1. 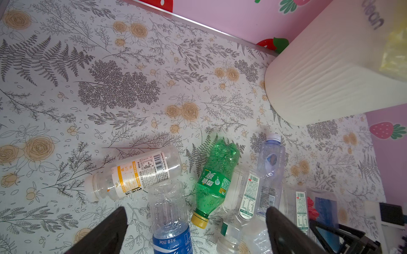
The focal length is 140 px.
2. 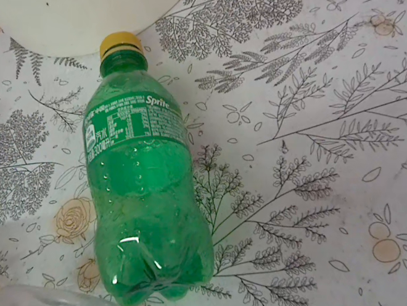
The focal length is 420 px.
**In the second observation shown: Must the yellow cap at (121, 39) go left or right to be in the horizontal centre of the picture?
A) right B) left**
A

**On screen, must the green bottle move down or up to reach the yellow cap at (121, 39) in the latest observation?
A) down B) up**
B

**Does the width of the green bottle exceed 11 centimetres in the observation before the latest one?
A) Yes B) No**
B

